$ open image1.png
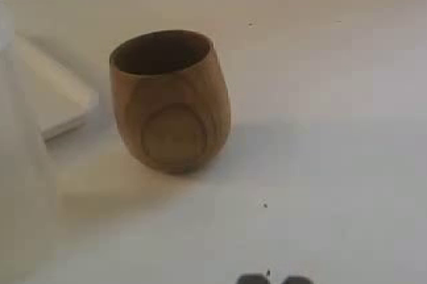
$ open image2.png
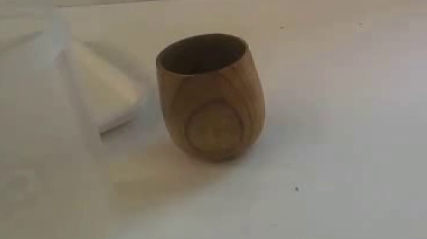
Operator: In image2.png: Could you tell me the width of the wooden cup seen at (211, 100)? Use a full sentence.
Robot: The span of the wooden cup seen at (211, 100) from edge to edge is 7.9 cm.
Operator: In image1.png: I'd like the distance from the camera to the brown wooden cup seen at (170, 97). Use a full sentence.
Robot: The brown wooden cup seen at (170, 97) lies at roughly 42.0 cm from the camera.
